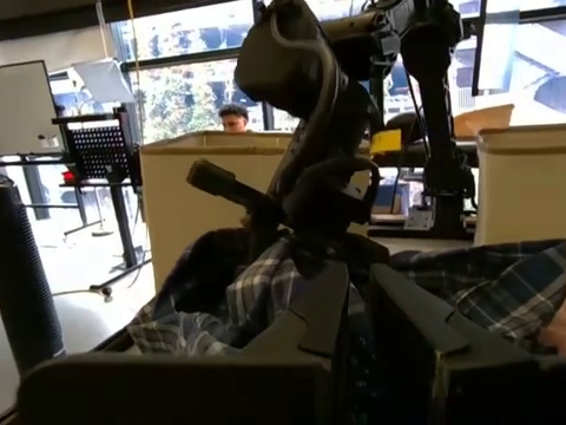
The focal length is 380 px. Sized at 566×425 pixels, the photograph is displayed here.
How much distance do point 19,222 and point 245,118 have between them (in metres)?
1.97

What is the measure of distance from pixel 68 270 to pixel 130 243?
63.0cm

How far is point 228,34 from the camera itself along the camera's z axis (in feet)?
10.52

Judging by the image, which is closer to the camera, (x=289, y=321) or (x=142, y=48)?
(x=289, y=321)

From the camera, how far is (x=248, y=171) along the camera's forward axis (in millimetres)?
462

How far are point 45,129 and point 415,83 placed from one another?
337.2 centimetres

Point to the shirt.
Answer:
(489, 283)

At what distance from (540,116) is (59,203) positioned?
3990mm

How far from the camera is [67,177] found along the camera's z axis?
2306 millimetres

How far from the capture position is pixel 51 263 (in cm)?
313.7

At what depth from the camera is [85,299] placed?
2521 millimetres

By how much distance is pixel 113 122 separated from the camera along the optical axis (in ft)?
7.55

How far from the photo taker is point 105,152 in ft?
7.21

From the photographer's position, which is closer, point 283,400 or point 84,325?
point 283,400

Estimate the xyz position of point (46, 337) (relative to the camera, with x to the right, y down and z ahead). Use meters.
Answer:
(-0.785, 0.416, 1.330)

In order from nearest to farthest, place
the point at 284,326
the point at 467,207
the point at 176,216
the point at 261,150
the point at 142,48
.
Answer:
the point at 284,326 → the point at 261,150 → the point at 176,216 → the point at 467,207 → the point at 142,48

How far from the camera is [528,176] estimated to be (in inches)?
15.33

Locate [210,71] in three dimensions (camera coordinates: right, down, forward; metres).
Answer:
(-0.609, -1.200, 3.316)
